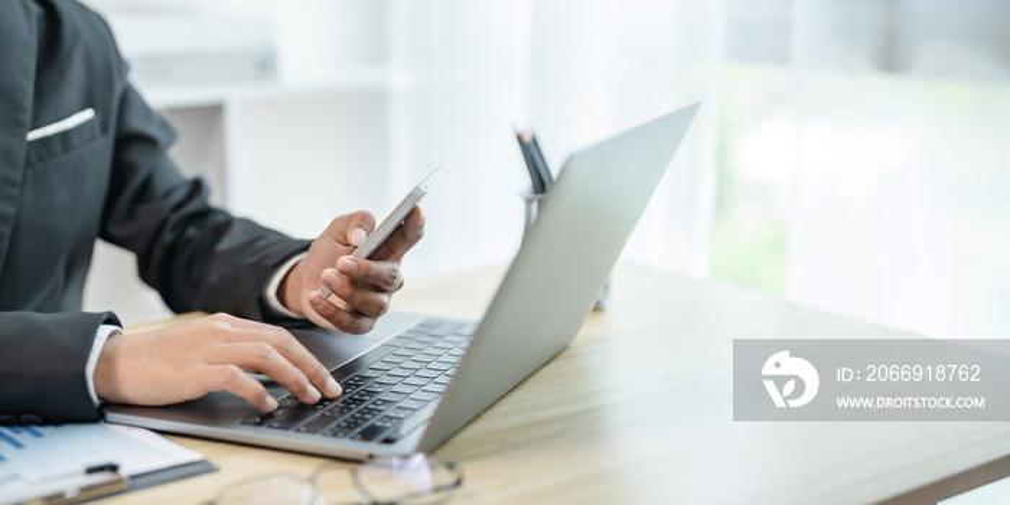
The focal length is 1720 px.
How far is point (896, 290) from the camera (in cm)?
188.2
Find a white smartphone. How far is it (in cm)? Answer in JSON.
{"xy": [396, 217], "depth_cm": 124.1}
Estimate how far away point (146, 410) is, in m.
1.19
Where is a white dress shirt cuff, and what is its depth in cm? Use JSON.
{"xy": [94, 357], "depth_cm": 120.2}
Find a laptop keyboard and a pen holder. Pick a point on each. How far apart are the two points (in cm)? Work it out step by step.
Laptop keyboard: at (380, 388), depth: about 122.3 cm
Pen holder: at (530, 220), depth: about 144.9 cm
Offset across the image: about 16.6 cm
Depth offset = 144.9 - 122.3 = 22.6 cm
Total distance = sqrt(offset across the image^2 + depth offset^2) = sqrt(16.6^2 + 22.6^2) = 28.0 cm
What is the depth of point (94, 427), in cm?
117.4
